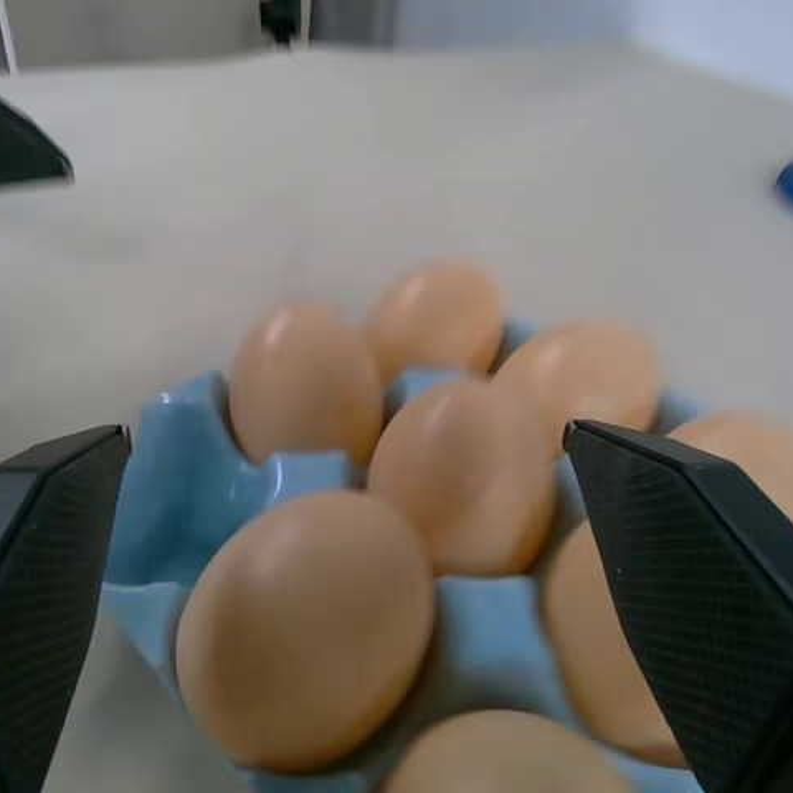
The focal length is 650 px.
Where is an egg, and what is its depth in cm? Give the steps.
Position in the image: (309, 626)
Edges: (201, 726), (414, 533)
Apparent span = sqrt((414 - 201)^2 + (726 - 533)^2) = 287 px
Real span ≈ 5.2 cm
Distance = focal length * real span / apparent span = 650 * 5.2 / 287 = 11.8 cm
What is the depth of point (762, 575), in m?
0.06
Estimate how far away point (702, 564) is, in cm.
6.9
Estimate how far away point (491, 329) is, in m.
0.20
